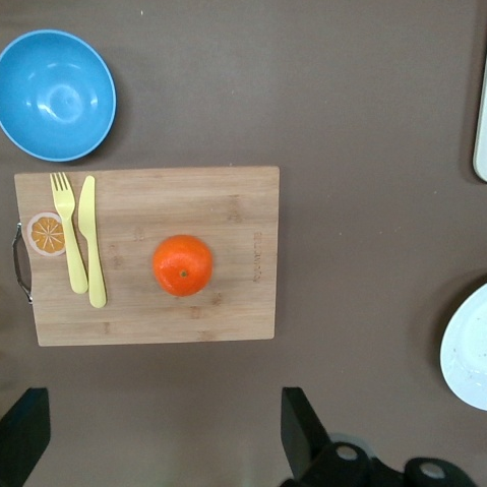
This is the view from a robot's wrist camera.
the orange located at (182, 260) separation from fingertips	30.3 centimeters
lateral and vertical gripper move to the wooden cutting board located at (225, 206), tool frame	right by 5.3 centimeters, up by 8.3 centimeters
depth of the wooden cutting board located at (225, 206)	50.3 centimeters
